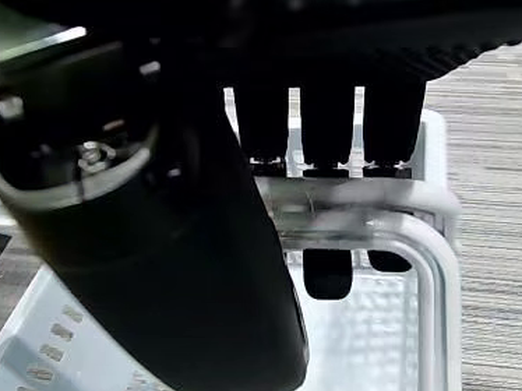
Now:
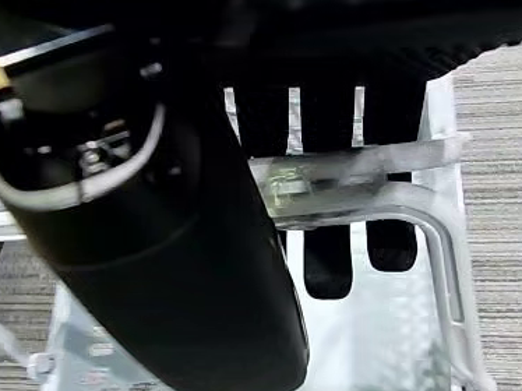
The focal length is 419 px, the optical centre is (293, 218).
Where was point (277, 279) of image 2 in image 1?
on the gripper
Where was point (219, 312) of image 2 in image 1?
on the gripper
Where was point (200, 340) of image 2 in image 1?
on the gripper
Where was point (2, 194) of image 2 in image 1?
on the gripper
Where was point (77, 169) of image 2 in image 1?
on the gripper
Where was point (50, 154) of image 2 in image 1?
on the gripper
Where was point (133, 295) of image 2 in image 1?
on the gripper
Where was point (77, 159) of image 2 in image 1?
on the gripper
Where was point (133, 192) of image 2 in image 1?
on the gripper
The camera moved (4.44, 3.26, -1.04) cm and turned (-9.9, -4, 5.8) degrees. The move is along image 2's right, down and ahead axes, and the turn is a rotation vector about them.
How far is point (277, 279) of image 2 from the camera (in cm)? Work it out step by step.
Match in image 1: it moves with the camera, so can't triangulate
Depth by eye: about 7.8 cm
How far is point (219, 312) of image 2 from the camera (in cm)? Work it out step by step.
Match in image 1: it moves with the camera, so can't triangulate
Depth by eye: about 7.1 cm
